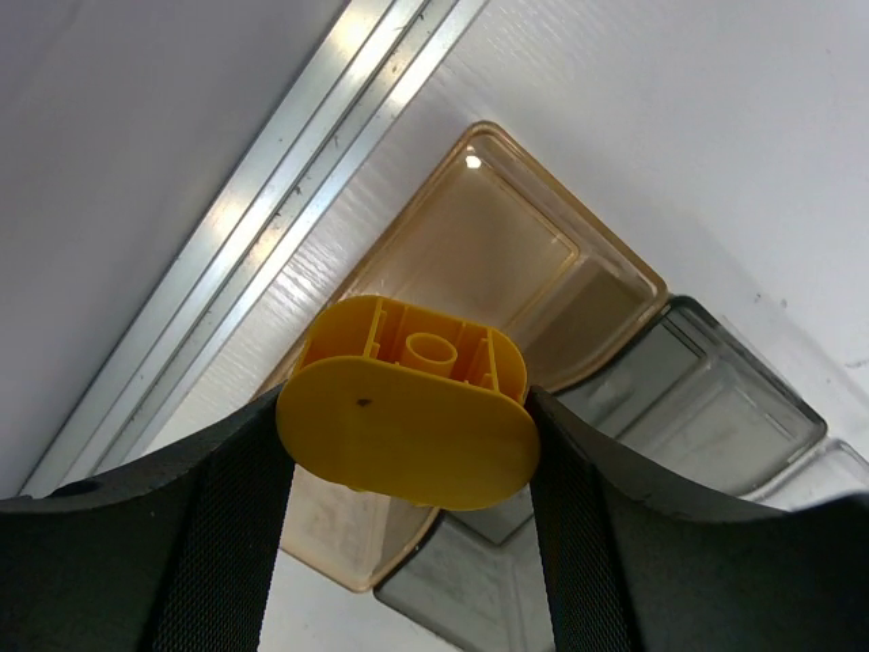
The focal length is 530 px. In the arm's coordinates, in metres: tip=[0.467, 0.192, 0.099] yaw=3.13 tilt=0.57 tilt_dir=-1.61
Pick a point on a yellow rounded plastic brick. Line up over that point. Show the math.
Yellow rounded plastic brick: at (399, 404)
Where the gripper would land: (411, 392)
Offset right in the picture: about -0.001 m
Offset up in the picture: about 0.009 m (measured in the arm's xy plane; from this camera angle, the point appears below the landing spot)
Picture right, in the arm's axes = (cos(yaw), sin(yaw)) = (cos(3.13), sin(3.13)) = (-1.000, 0.012)
Picture up, in the arm's axes = (-sin(yaw), cos(yaw)) = (-0.012, -1.000)
Move = offset right * picture right + offset up * picture up = -0.001 * (-1.000, 0.012) + 0.009 * (-0.012, -1.000) = (0.001, -0.009) m
New position = tip + move = (0.467, 0.192) + (0.001, -0.009) = (0.468, 0.183) m
Length of the move = sqrt(0.001^2 + (-0.009)^2) = 0.009 m
Lined up before moving (within 0.02 m)? 0.009 < 0.02, so yes
